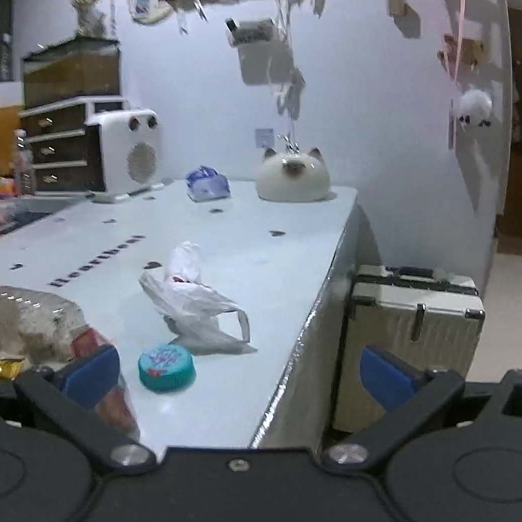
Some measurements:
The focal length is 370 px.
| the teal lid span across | 4.8 cm. |
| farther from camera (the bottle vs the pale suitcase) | The pale suitcase. |
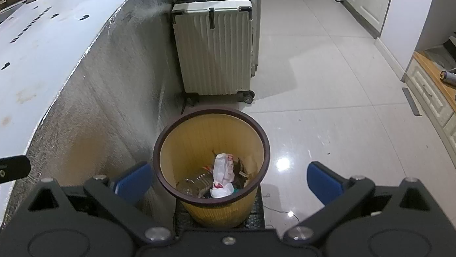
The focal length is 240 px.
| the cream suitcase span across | 34.4 cm. |
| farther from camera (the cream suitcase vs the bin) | The cream suitcase. |
